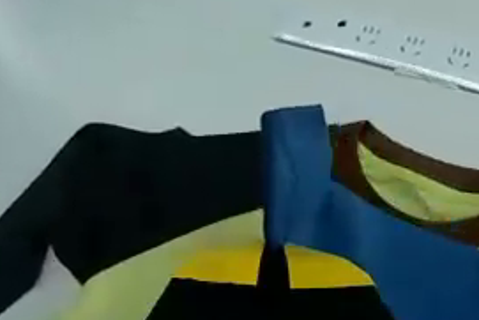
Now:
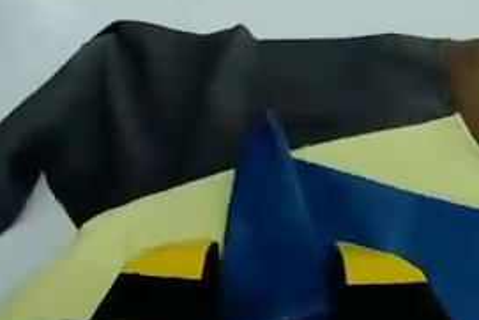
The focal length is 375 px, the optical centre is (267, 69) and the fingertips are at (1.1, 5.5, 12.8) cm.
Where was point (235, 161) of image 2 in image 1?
[188, 229]
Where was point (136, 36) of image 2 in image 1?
[107, 135]
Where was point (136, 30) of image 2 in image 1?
[106, 131]
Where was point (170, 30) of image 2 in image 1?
[131, 131]
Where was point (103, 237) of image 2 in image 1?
[101, 289]
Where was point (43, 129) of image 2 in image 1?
[46, 211]
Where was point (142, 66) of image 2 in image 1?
[114, 160]
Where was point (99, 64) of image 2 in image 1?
[82, 158]
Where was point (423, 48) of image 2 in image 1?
[315, 134]
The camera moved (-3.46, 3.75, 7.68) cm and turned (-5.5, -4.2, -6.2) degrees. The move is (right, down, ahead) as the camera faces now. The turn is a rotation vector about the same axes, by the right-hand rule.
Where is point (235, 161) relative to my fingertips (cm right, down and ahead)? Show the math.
In image 1: (188, 229)
Lens distortion: too large to triangulate
Depth ~ 17.4 cm
Right of the camera = (x - centre x) * depth / focal length = (235 - 267) * 17.4 / 375 = -1.5 cm
Down from the camera = (y - centre y) * depth / focal length = (161 - 69) * 17.4 / 375 = 4.3 cm
Offset = (right, down, depth) - fingertips = (-1.5, 4.3, 17.4) - (1.1, 5.5, 12.8) = (-2.6, -1.2, 4.6) cm
Between the fingers? no
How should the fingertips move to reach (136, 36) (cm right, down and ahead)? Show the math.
In image 1: (107, 135)
Lens distortion: too large to triangulate
Depth ~ 24.9 cm
Right of the camera ~ -9.1 cm
Down from the camera ~ -2.3 cm
Offset = (right, down, depth) - fingertips = (-9.1, -2.3, 24.9) - (1.1, 5.5, 12.8) = (-10.2, -7.8, 12.1) cm
Between the fingers? no
